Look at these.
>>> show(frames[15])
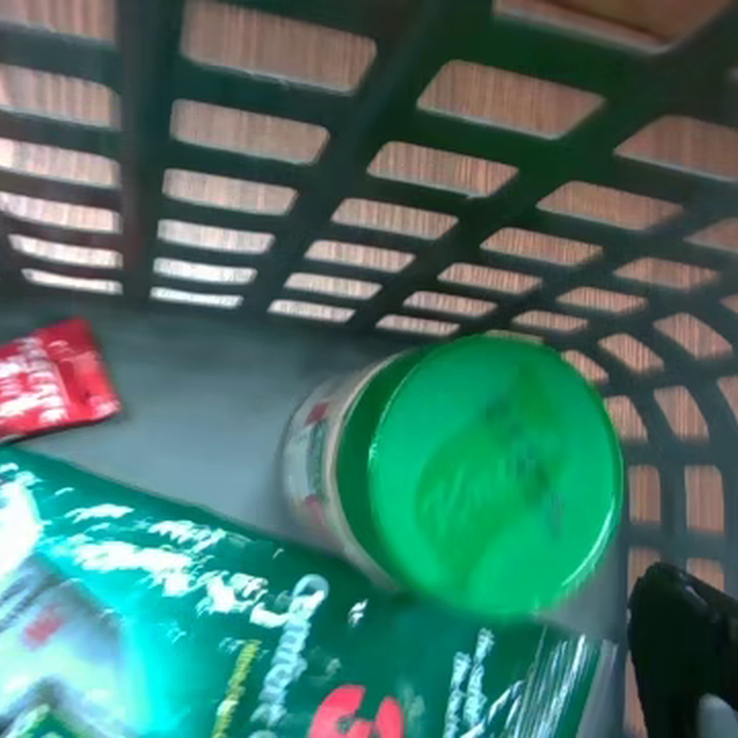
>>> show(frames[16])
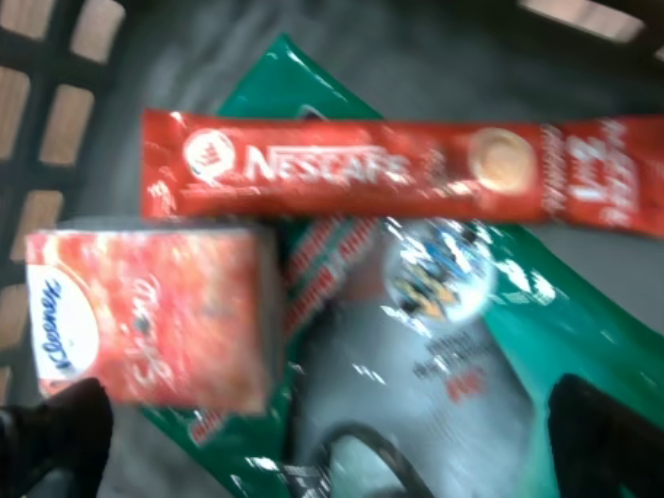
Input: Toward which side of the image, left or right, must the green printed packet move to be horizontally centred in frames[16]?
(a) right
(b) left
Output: b
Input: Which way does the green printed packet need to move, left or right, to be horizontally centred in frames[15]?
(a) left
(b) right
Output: b
